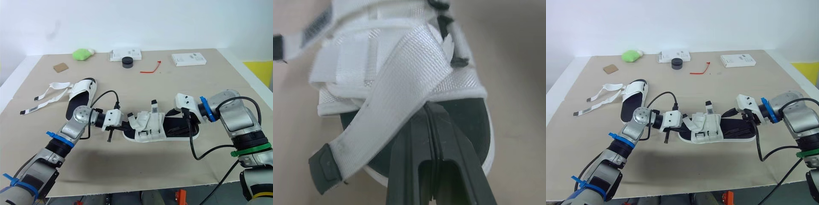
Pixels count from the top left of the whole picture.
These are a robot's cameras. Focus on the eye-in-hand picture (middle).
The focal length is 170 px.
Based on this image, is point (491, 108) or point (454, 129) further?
point (491, 108)

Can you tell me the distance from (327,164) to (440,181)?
0.068 m

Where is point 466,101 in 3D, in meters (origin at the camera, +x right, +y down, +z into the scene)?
(0.034, -0.001, 0.101)

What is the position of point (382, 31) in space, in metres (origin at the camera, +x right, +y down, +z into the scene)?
(-0.018, -0.046, 0.109)

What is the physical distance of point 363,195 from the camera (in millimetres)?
93

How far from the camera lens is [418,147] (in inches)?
2.43

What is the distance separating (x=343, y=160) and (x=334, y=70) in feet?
0.184

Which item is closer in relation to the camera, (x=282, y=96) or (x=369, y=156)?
(x=369, y=156)

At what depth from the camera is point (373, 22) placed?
115 mm

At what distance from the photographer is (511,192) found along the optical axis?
84mm

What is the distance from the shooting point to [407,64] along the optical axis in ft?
0.258

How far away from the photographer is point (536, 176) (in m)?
0.086

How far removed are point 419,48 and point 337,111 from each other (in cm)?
6.5

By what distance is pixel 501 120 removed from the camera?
0.349ft

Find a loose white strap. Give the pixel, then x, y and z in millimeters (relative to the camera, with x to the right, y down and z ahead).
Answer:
(401,98), at (-4, -2, 79)

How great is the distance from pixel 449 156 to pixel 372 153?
0.148 ft

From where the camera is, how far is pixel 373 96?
85mm

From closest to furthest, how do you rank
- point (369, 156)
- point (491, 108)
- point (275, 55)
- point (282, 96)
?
point (369, 156) → point (491, 108) → point (275, 55) → point (282, 96)
